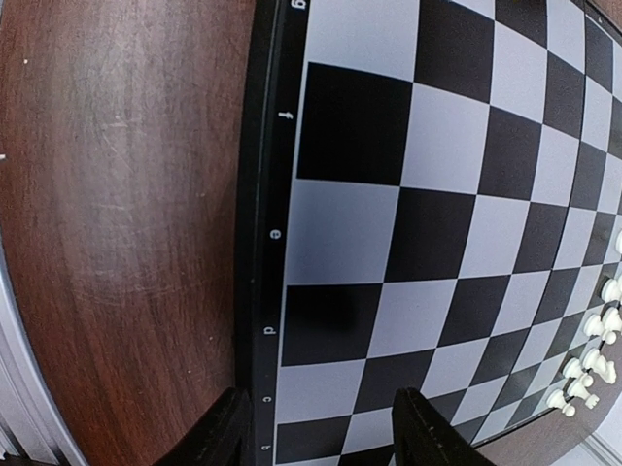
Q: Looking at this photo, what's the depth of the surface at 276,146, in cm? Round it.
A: Around 8cm.
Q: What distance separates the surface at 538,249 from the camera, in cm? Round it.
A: Around 12cm.
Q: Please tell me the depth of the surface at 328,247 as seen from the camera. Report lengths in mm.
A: Around 96mm.
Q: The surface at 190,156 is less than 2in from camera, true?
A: No.
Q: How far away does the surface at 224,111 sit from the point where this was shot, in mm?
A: Around 92mm.
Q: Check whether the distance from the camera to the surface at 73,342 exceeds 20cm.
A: No.
